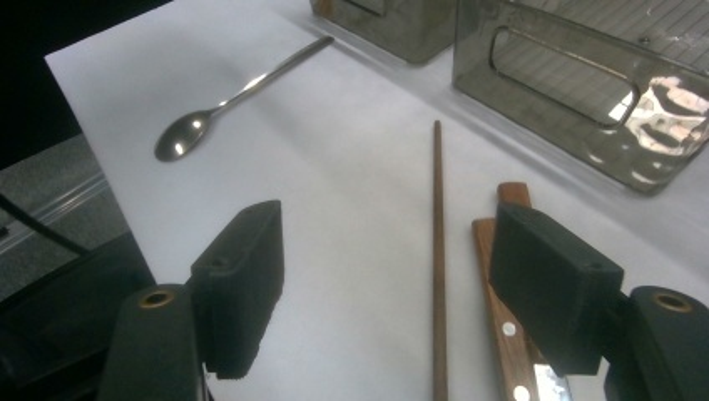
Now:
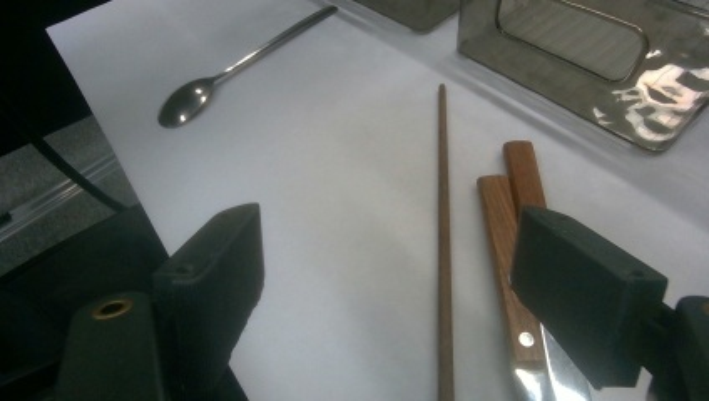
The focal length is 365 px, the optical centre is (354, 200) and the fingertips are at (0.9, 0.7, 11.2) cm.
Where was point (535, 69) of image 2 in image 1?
[528, 107]
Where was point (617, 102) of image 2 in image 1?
[610, 144]
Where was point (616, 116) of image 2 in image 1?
[609, 157]
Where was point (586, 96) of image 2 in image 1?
[579, 135]
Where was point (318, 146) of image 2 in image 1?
[314, 183]
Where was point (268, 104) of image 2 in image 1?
[265, 138]
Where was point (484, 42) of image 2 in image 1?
[478, 78]
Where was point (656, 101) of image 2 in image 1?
[647, 145]
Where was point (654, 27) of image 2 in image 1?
[640, 76]
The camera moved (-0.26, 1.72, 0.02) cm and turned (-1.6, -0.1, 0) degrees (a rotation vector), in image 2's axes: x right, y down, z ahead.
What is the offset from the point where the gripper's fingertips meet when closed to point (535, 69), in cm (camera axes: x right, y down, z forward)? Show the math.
Match in image 1: (528, 107)
Lens distortion: small
With the camera's turn undone = (528, 107) rotated by (1.6, 0.1, 0) degrees = (530, 96)
Disparity in y = 96 − 69 = 27 px
Pixels from centre = 96 − 200 = -104 px
Depth = (focal length × move down − pixels from centre × move ahead) / disparity = (365 × 1.72 − (-104) × 0.02) / 27 = (627.8 − (-2.08)) / 27 = 629.88 / 27 = 23.3 cm
Right of the camera ≈ 11.7 cm
Down from the camera ≈ -8.5 cm
From the fingertips = (right, down, depth) − fingertips = (11.7, -8.5, 23.3) − (0.9, 0.7, 11.2) = (10.8, -9.2, 12.1) cm
Would closing now pinch that exact spot? no
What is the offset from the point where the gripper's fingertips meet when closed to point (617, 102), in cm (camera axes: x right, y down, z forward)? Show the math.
Match in image 1: (610, 144)
Lens distortion: small
With the camera's turn undone = (610, 144) rotated by (1.6, 0.1, 0) degrees = (612, 133)
Disparity in y = 133 − 102 = 31 px
Pixels from centre = 133 − 200 = -67 px
Depth = (focal length × move down − pixels from centre × move ahead) / disparity = (365 × 1.72 − (-67) × 0.02) / 31 = (627.8 − (-1.34)) / 31 = 629.14 / 31 = 20.3 cm
Right of the camera ≈ 14.8 cm
Down from the camera ≈ -5.5 cm
From the fingertips = (right, down, depth) − fingertips = (14.8, -5.5, 20.3) − (0.9, 0.7, 11.2) = (13.9, -6.2, 9.1) cm
Would closing now pinch that exact spot? no
